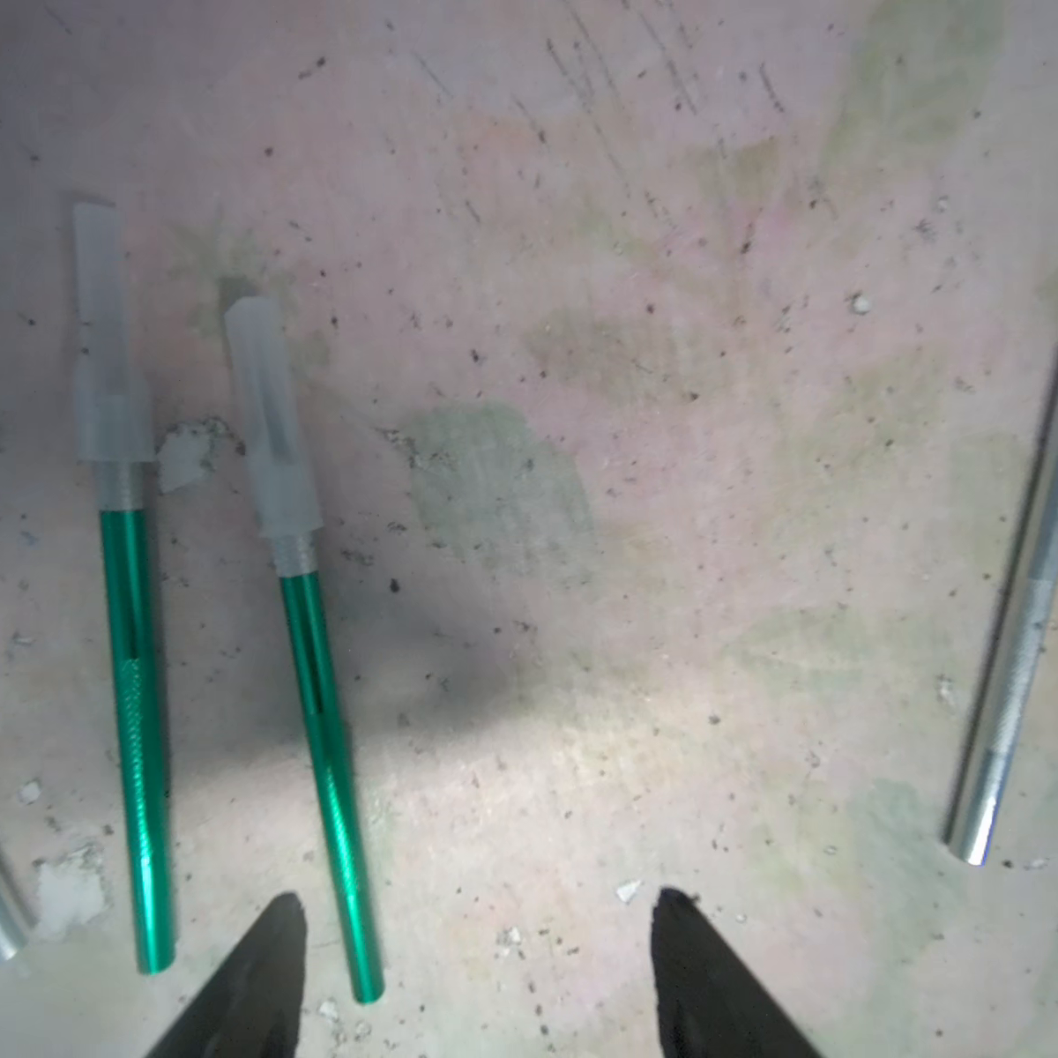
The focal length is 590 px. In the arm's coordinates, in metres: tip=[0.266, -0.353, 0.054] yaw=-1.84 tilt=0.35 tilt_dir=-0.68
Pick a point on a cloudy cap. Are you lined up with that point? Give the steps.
Cloudy cap: pixel (108, 367)
Where the gripper would land: (454, 781)
Gap right in the picture ~ -0.060 m
Gap up in the picture ~ 0.081 m
Picture right, in the arm's axes = (cos(yaw), sin(yaw)) = (cos(-1.84), sin(-1.84)) = (-0.266, -0.964)
Picture up, in the arm's axes = (-sin(yaw), cos(yaw)) = (0.964, -0.266)
Move = gap right * picture right + gap up * picture up = -0.060 * (-0.266, -0.964) + 0.081 * (0.964, -0.266) = (0.094, 0.036) m
Goal = tip + move = (0.266, -0.353) + (0.094, 0.036) = (0.360, -0.317) m
Length of the move = sqrt(0.094**2 + 0.036**2) = 0.101 m
Lined up (within 0.02 m)? 0.101 >= 0.02, so no
